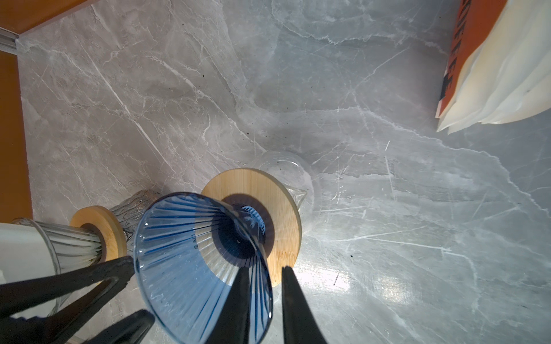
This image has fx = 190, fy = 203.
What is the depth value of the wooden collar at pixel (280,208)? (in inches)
The wooden collar at pixel (280,208) has a depth from the camera of 6.0 in.
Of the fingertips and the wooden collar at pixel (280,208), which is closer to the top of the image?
The wooden collar at pixel (280,208) is closer to the top edge than the fingertips.
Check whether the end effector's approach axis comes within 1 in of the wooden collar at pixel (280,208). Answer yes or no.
yes
